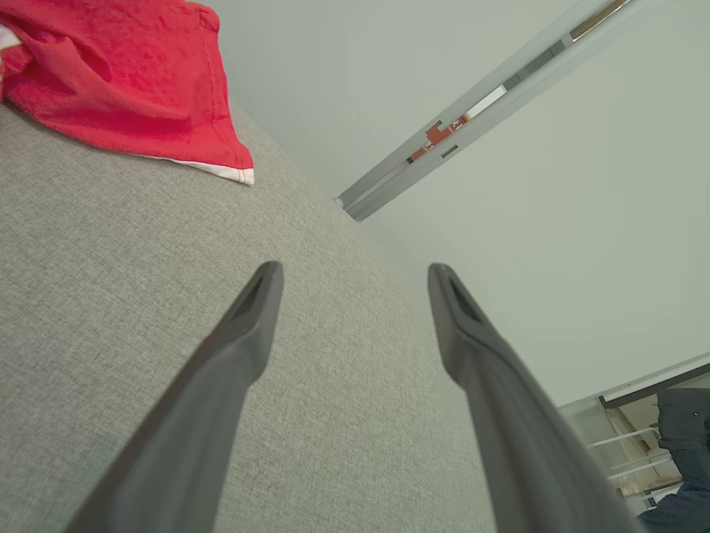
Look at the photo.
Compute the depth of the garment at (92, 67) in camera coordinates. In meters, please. 0.201 m
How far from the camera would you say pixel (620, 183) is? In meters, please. 0.719 m
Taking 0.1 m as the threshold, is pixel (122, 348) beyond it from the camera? yep
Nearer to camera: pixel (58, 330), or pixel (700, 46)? pixel (58, 330)
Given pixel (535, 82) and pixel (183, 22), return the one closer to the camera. pixel (183, 22)
